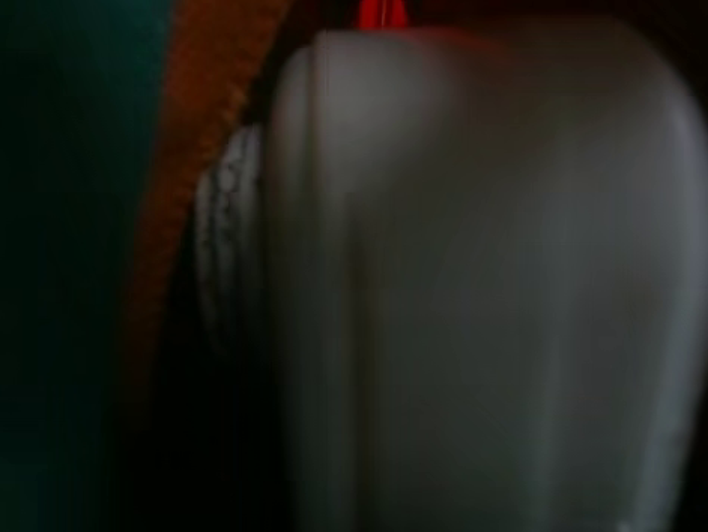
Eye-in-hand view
Need depth of point (623, 528) from the camera. 64mm.
i need the depth for point (448, 382) 60mm.
how about point (424, 99), is it farther than 100mm from the camera
Answer yes or no. No.
depth of point (605, 495) 63mm.
Estimate depth: point (89, 81). 50mm.
Let me know the depth of point (687, 391). 63mm.
What is the distance between the camera and point (529, 525)? 63mm.
